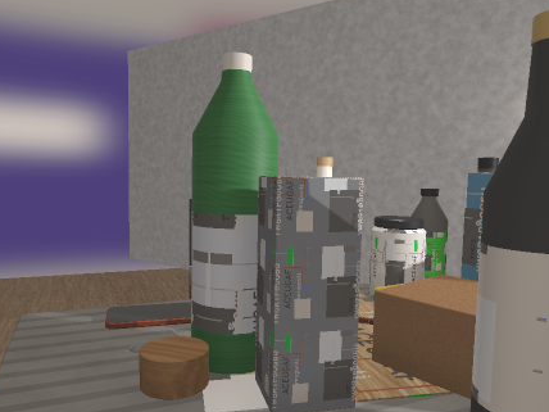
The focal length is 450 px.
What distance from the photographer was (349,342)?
36.6 centimetres

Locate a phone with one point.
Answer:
(148, 315)

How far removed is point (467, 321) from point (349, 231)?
13.9 cm

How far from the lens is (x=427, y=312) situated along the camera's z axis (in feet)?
1.378

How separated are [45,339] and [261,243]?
12.09 inches

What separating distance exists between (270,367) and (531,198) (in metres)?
0.229

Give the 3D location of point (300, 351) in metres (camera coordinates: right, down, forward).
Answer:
(0.021, 0.117, 0.356)

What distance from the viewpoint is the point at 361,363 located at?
462 millimetres

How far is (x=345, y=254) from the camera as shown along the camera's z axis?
36.0 cm

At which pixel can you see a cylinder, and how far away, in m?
[173,367], 0.378 m

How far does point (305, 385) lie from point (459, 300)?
17.8 cm

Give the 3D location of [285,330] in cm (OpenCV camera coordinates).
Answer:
(0.9, 9.9, 35.2)

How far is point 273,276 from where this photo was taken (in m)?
0.352

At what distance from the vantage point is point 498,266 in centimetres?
29.2

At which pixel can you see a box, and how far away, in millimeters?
(308, 291), 355 millimeters

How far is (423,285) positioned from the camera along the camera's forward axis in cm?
49.3

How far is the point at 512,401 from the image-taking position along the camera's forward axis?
0.284 meters
